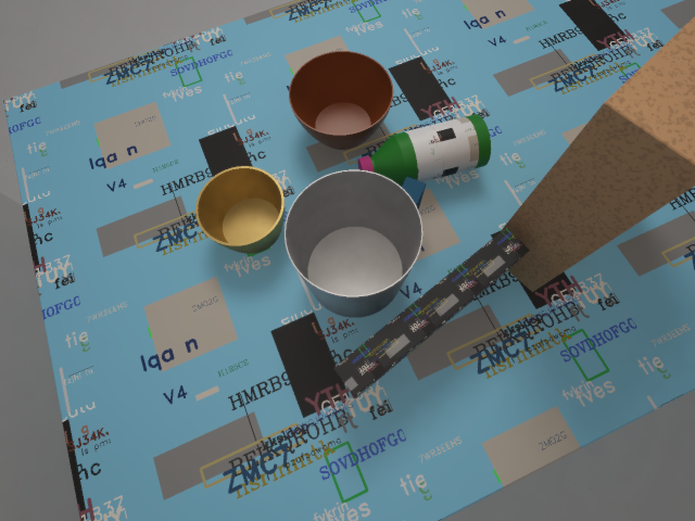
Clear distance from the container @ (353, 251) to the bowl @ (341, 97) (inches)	3.3
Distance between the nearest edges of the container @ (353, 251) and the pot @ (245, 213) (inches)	1.2
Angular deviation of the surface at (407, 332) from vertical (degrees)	90
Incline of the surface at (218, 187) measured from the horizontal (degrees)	80
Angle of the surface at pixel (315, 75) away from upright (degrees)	18
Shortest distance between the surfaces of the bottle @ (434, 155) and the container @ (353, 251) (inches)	1.8
